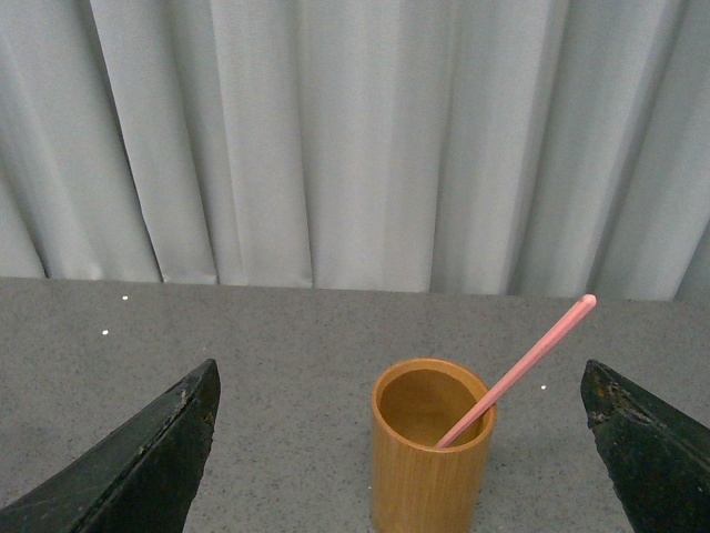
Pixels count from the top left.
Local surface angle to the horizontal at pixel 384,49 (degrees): 89
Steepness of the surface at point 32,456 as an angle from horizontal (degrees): 0
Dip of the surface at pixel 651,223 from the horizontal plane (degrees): 87
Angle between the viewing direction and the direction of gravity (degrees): 59
